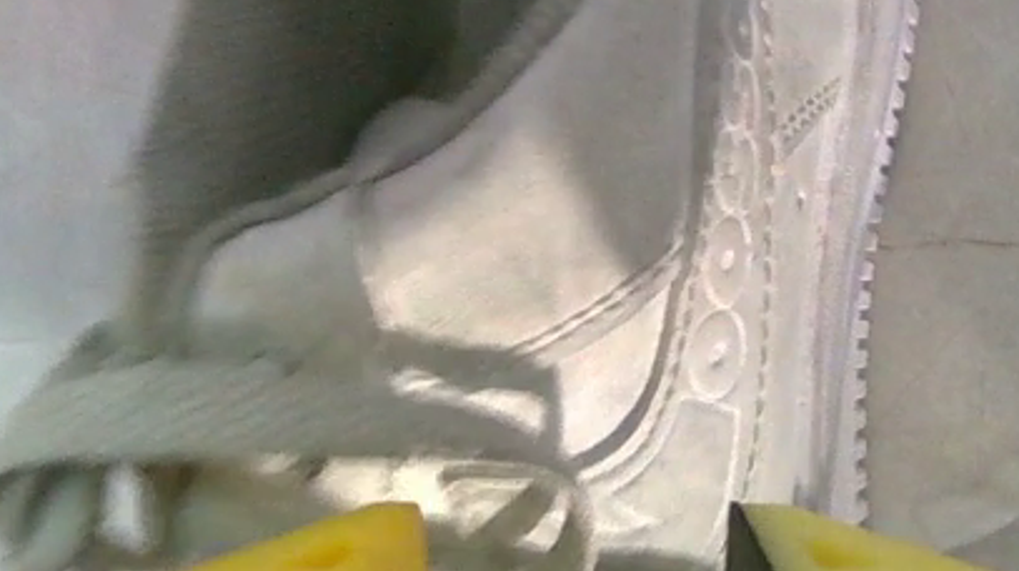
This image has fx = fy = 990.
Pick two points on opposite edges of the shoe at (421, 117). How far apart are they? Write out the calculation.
Physical span ≈ 10.6 cm
Edges: (172, 52), (871, 237)
Apparent span = √((871 − 172)² + (237 − 52)²) = 723 px
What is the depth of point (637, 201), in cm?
9.9
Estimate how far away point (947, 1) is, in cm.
16.3
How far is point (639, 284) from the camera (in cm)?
10.2
